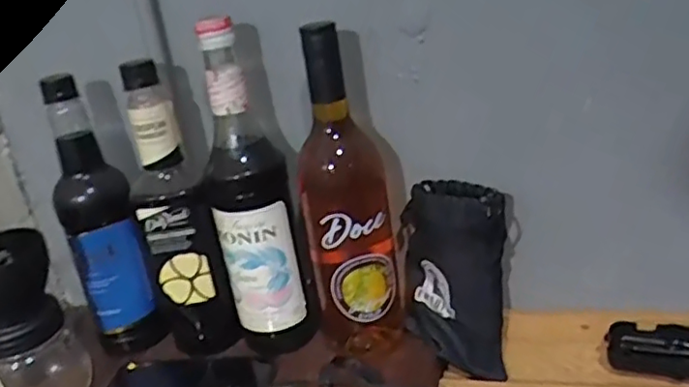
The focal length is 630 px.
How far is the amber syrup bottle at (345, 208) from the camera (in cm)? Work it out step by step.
Edge pixels: (322, 20), (364, 354)
Physical size ≈ 29.3 cm
Apparent size = √((364 − 322)² + (354 − 20)²) = 337 px
Distance from the camera = focal length × physical size ÷ apparent size = 630 × 29.3 ÷ 337 = 54.8 cm
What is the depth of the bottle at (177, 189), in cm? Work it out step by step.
Edge pixels: (128, 61), (212, 353)
Physical size ≈ 28.0 cm
Apparent size = √((212 − 128)² + (353 − 61)²) = 304 px
Distance from the camera = focal length × physical size ÷ apparent size = 630 × 28.0 ÷ 304 = 58.0 cm
